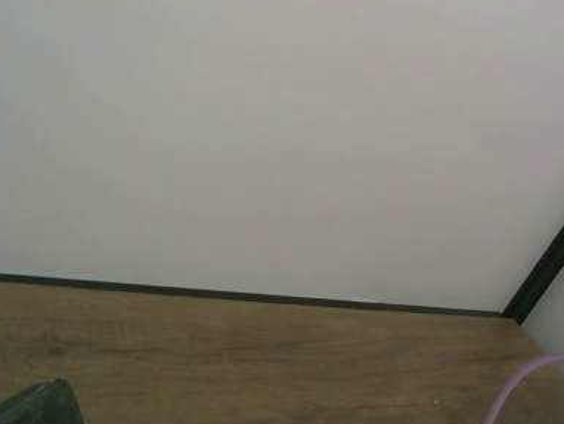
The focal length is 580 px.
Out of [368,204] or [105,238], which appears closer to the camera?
[105,238]

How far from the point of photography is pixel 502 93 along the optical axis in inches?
28.74

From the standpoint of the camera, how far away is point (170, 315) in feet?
2.140

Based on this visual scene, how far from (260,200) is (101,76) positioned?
22.9cm

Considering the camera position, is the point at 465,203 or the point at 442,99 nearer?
the point at 442,99

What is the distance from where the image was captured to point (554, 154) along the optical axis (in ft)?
2.718

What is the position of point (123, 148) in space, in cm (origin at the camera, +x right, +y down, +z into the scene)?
(-15.9, -6.4, 60.3)

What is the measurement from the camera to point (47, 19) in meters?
0.516

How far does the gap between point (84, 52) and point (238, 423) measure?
0.371 meters

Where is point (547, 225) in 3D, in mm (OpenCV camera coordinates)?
(438, 22, 916)

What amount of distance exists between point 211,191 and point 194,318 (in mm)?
144

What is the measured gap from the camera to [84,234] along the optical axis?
64.4 cm

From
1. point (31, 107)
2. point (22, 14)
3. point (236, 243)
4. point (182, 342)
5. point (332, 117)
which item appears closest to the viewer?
point (22, 14)

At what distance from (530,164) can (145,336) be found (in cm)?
58.3

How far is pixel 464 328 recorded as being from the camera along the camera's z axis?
2.857ft

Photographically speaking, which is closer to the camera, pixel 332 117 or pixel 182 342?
pixel 182 342

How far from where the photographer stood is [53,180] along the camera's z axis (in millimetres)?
600

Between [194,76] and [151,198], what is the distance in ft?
0.477

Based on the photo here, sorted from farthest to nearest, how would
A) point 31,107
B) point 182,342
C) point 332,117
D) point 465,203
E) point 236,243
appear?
point 465,203 > point 236,243 > point 332,117 > point 182,342 > point 31,107

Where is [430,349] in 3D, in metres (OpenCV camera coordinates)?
(0.206, 0.191, 0.788)

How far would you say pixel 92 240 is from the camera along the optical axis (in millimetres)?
650

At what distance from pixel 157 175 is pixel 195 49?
142 millimetres

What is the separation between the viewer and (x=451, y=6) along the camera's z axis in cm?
63.5
